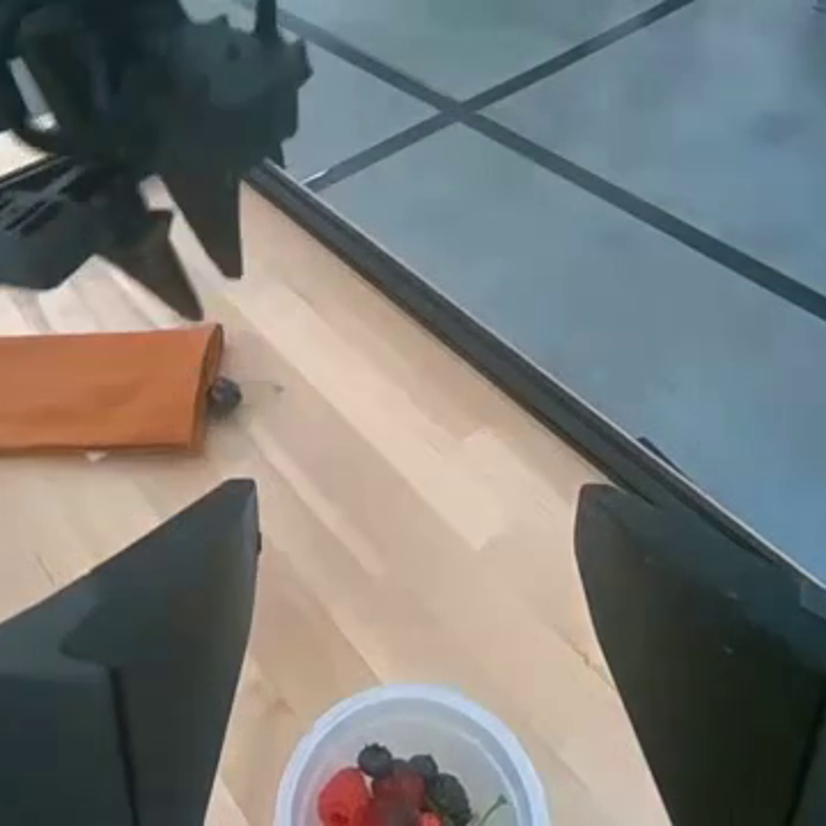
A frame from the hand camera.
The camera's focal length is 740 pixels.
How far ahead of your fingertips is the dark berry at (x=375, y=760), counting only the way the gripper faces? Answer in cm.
About 15.4 cm.
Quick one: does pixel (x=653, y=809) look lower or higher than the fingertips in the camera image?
Lower.
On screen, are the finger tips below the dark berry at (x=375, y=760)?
No.
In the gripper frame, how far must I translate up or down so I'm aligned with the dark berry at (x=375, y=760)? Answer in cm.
Down 20.3 cm.
